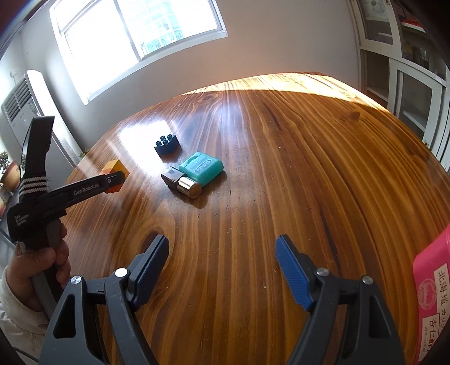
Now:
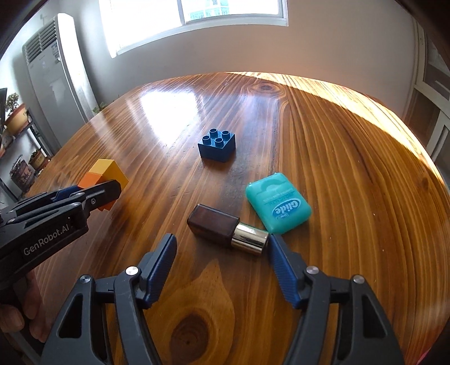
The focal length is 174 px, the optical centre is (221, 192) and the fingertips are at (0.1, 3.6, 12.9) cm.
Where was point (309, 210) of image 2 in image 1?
[220, 163]
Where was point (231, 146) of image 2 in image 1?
[174, 142]
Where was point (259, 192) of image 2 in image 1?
[186, 165]
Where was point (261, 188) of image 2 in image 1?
[187, 163]
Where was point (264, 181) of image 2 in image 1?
[189, 158]
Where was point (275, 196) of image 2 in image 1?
[195, 163]
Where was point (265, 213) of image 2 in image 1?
[190, 173]
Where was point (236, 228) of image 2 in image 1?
[181, 178]
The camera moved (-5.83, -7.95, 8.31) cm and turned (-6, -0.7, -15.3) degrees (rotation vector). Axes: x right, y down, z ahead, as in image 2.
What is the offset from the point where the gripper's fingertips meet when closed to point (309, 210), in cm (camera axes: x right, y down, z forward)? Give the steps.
In image 1: (220, 163)
Lens distortion: too large to triangulate
Depth by eye ≈ 12.0 cm
Right of the camera ≈ 6.7 cm
Down from the camera ≈ 1.4 cm
Offset = (right, down, depth) - fingertips = (6.7, 1.4, 12.0) - (0.1, 3.6, 12.9) = (6.6, -2.2, -0.9) cm
Is that point where the fingertips would close? no
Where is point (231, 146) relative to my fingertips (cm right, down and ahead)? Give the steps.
In image 1: (174, 142)
Lens distortion: small
Without the rotation = (174, 142) rotated by (6, 0.7, 15.3) degrees = (192, 111)
Parallax in x = 192 - 231 = -39 px
Pixels from centre = 192 - 221 = -29 px
Depth = (focal length * move right - pixels from centre * move ahead) / parallax = (174 * (-5.83) - (-29) * 8.31) / (-39) = (-1014.42 - (-240.99)) / (-39) = -773.43 / (-39) = 19.8 cm
Right of the camera = (x - centre x) * depth / focal length = (231 - 221) * 19.8 / 174 = 1.1 cm
Down from the camera = (y - centre y) * depth / focal length = (146 - 192) * 19.8 / 174 = -5.2 cm
Offset = (right, down, depth) - fingertips = (1.1, -5.2, 19.8) - (0.1, 3.6, 12.9) = (1.0, -8.8, 6.9) cm
Is that point where the fingertips would close? no
